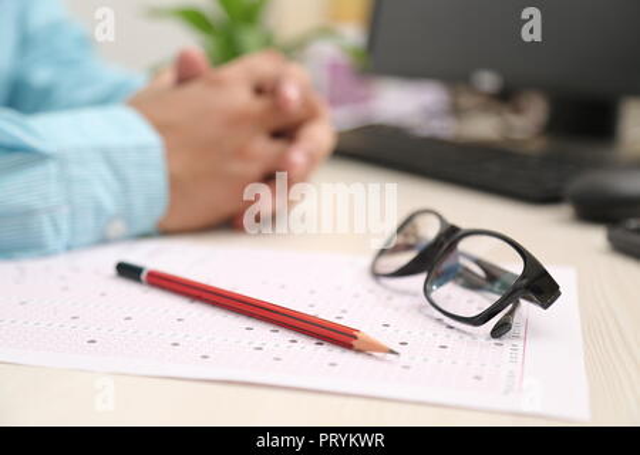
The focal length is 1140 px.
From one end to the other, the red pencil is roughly 0.179 m.
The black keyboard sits 1.080 m from the camera.
